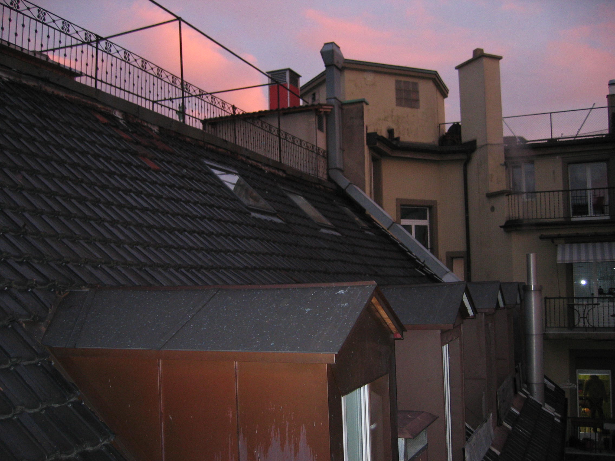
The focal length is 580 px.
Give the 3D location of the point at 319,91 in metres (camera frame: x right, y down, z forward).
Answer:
(0.48, -5.44, 22.66)

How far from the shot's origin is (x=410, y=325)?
540 centimetres

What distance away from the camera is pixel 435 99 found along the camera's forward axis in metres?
22.8

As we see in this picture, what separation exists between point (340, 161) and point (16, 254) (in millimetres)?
11974

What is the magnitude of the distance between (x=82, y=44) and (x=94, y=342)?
5.92 metres

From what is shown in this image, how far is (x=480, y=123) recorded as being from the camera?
63.7 ft

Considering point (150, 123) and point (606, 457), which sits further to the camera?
point (606, 457)

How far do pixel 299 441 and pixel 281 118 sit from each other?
44.8 feet

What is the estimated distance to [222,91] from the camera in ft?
43.8

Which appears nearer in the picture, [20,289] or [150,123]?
[20,289]

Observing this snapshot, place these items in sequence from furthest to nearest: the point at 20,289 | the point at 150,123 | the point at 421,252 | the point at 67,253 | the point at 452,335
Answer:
the point at 421,252, the point at 150,123, the point at 452,335, the point at 67,253, the point at 20,289

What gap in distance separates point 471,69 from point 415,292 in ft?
52.5

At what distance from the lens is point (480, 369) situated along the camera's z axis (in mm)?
8484

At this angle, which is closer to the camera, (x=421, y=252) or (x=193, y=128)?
(x=193, y=128)

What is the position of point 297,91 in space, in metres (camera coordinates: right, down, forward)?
(-0.38, -5.08, 21.12)

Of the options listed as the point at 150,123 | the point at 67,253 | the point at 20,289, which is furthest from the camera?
the point at 150,123

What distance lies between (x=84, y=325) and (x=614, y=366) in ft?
69.6

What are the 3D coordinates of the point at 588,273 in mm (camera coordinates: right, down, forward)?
(9982, 1523, 20547)

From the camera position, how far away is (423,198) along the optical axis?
19.2 metres

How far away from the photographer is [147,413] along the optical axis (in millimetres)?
2932

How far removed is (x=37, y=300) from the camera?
3521 mm

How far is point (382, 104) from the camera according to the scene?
21812 millimetres

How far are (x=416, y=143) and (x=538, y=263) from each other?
6.00 m
